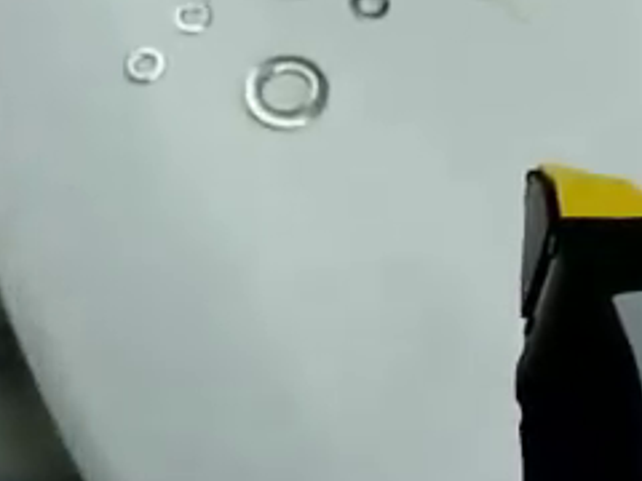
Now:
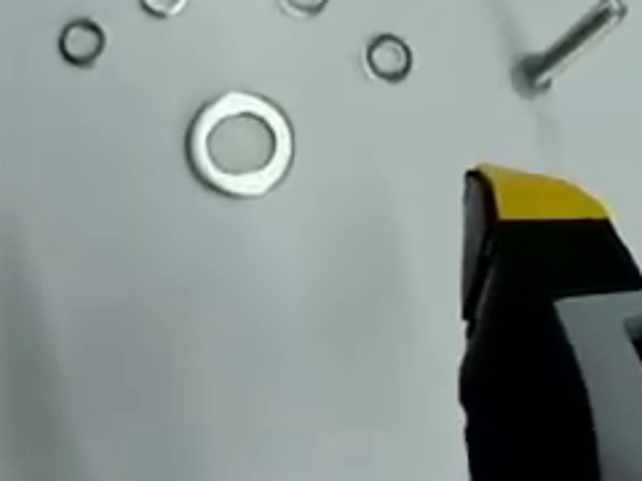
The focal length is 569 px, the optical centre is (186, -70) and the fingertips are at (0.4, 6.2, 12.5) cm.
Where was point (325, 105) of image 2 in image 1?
[336, 48]
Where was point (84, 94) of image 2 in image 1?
[157, 98]
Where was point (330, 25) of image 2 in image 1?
out of view
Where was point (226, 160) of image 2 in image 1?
[279, 105]
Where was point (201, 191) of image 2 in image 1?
[268, 132]
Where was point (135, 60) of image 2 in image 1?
[186, 65]
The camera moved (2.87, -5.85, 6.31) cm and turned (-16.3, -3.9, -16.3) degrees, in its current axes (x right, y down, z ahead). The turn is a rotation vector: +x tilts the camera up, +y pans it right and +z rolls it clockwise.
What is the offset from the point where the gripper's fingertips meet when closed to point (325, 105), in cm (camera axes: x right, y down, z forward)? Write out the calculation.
In image 1: (336, 48)
Lens distortion: small
Without the rotation = (336, 48) rotated by (16.3, 3.9, 16.3) degrees = (357, -70)
Shift in y = -70 - 105 = -175 px
Pixels from centre = -70 - (-70) = 0 px
Depth = (focal length × move down - pixels from centre × move ahead) / shift = (569 × (-5.85) - 0 × 6.31) / (-175) = (-3328.65 - 0) / (-175) = -3328.65 / (-175) = 19.0 cm
Right of the camera ≈ 4.9 cm
Down from the camera ≈ 6.2 cm
From the fingertips = (right, down, depth) - fingertips = (4.9, 6.2, 19.0) - (0.4, 6.2, 12.5) = (4.5, 0.0, 6.5) cm
If I closed now, would that point be between the fingertips? no
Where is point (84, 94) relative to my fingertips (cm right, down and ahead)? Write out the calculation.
In image 1: (157, 98)
Lens distortion: small
Without the rotation = (157, 98) rotated by (16.3, 3.9, 16.3) degrees = (174, -75)
Shift in y = -75 - 94 = -169 px
Pixels from centre = -75 - (-70) = -5 px
Depth = (focal length × move down - pixels from centre × move ahead) / shift = (569 × (-5.85) - (-5) × 6.31) / (-169) = (-3328.65 - (-31.55)) / (-169) = -3297.1 / (-169) = 19.5 cm
Right of the camera ≈ -3.7 cm
Down from the camera ≈ 5.9 cm
From the fingertips = (right, down, depth) - fingertips = (-3.7, 5.9, 19.5) - (0.4, 6.2, 12.5) = (-4.1, -0.3, 7.0) cm
If I closed now, would that point be between the fingertips? no
